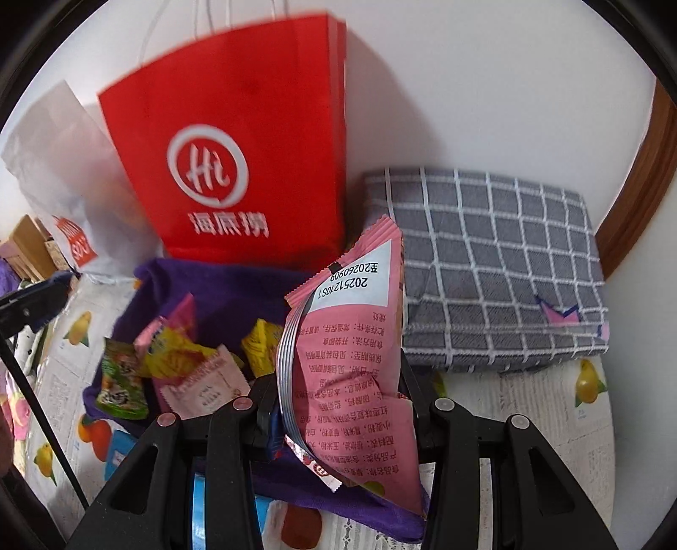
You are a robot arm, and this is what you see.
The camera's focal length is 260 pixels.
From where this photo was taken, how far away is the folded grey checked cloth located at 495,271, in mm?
242

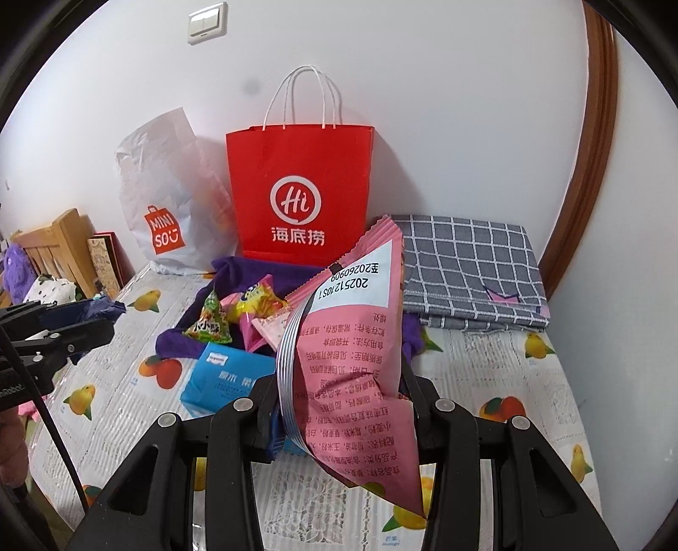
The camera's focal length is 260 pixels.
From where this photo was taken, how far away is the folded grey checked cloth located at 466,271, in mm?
441

